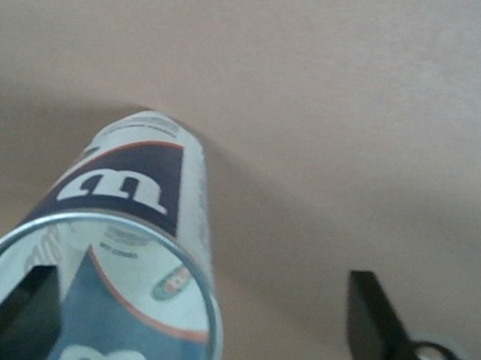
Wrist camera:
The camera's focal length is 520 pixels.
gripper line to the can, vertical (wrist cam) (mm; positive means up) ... 29
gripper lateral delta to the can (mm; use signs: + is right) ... -23
